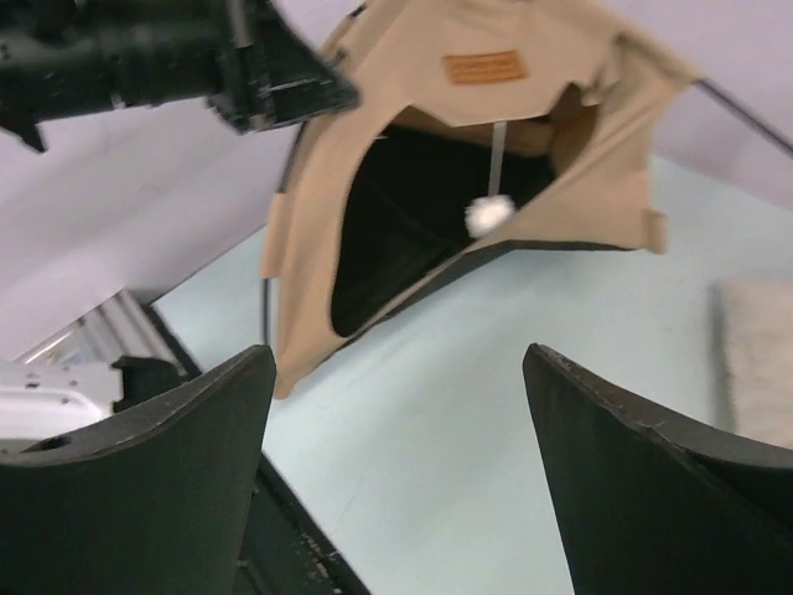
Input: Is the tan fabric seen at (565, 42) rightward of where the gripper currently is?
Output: yes
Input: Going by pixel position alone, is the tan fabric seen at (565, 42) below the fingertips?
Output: no
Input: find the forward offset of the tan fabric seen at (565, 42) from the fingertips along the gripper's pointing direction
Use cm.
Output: 32.8 centimetres
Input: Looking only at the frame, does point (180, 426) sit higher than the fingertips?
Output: no
